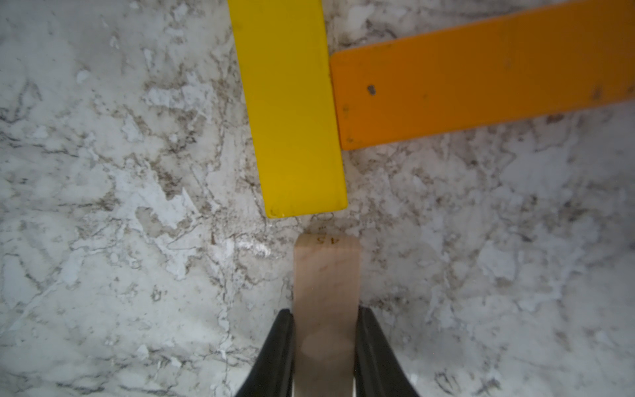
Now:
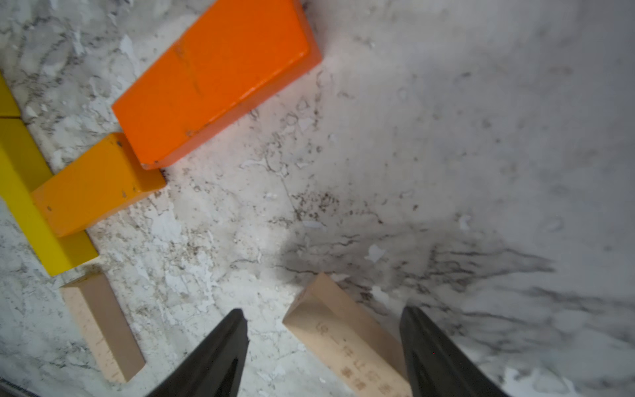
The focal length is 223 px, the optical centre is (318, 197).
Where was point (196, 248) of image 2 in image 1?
[581, 212]
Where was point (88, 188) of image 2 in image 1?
[512, 71]
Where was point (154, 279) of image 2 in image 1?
[453, 251]
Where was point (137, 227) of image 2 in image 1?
[472, 164]
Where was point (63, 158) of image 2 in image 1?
[374, 23]
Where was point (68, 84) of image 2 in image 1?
out of view
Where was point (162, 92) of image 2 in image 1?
out of view
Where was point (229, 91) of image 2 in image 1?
out of view
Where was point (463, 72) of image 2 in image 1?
out of view
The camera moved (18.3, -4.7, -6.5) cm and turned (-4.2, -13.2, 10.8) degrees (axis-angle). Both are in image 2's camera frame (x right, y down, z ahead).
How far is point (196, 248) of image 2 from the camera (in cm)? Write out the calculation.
In image 1: (581, 212)
Lens distortion: small
With the camera's turn undone = (581, 212) rotated by (4.2, 13.2, -10.8) degrees = (752, 121)
Parallax in x = 752 - 196 = 556 px
Pixels from centre = 752 - 318 = 434 px
Depth = (focal length * move right - pixels from centre * move ahead) / parallax = (223 * 18.3 - 434 * (-6.5)) / 556 = (4080.9 - (-2821)) / 556 = 6901.9 / 556 = 12.4 cm
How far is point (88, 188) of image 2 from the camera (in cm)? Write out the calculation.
In image 1: (512, 71)
Lens distortion: small, but non-square pixels can throw off triangulation
Depth by eye ~ 11.5 cm
